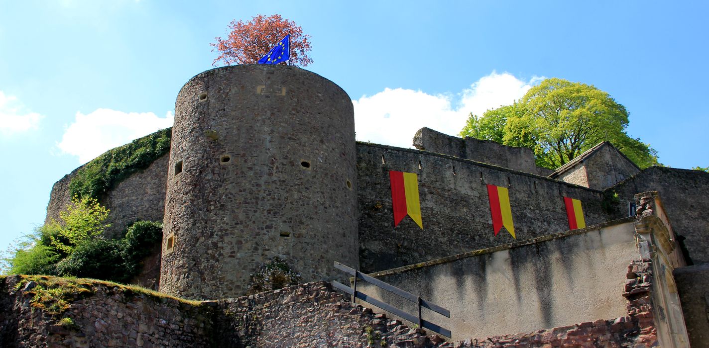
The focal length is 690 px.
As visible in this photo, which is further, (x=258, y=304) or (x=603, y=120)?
(x=603, y=120)

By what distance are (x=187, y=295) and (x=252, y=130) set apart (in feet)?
12.7

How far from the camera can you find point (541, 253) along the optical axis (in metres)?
10.8

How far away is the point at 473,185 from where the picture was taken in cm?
2109

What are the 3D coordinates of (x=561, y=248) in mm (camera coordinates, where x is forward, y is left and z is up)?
(10625, -3212, -1153)

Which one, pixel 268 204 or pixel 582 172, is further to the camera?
pixel 582 172

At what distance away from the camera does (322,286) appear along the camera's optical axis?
36.5 feet

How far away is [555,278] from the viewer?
10531 mm

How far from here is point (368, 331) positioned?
10383mm

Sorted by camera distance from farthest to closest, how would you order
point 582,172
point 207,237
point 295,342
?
1. point 582,172
2. point 207,237
3. point 295,342

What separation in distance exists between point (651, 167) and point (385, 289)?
1610cm

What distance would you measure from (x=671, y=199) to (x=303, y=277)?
15.1m

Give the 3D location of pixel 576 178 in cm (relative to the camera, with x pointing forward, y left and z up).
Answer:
(2562, -830, -18)

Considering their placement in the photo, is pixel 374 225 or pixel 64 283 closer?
pixel 64 283

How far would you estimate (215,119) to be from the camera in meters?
15.6

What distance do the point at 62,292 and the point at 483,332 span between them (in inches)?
255

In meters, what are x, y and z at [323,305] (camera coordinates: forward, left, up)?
(11.00, 0.49, -2.11)

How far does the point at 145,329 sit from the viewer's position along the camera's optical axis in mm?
10914

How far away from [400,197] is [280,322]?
8.33m

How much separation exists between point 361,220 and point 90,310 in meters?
8.89

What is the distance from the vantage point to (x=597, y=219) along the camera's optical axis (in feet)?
77.5

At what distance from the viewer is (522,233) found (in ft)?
69.8

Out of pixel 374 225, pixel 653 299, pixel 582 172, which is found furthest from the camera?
pixel 582 172
